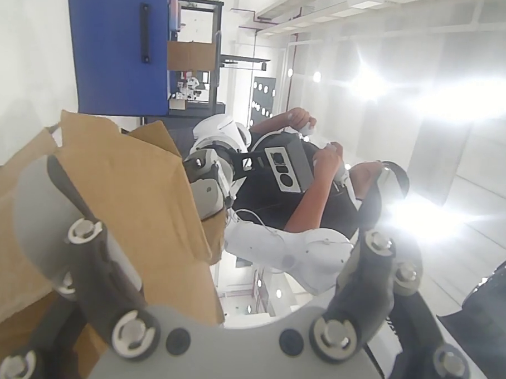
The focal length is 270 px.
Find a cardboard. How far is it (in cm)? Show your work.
Position in the image: (185, 57)
Edges: (191, 70), (192, 42)
Apparent size = √((192 - 191)² + (70 - 42)²) = 28 px
Real size ≈ 8.2 cm
Depth = focal length · real size / apparent size = 270 · 8.2 / 28 = 79.1 cm
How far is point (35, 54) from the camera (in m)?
0.409
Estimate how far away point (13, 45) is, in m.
0.353
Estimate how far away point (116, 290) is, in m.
0.072
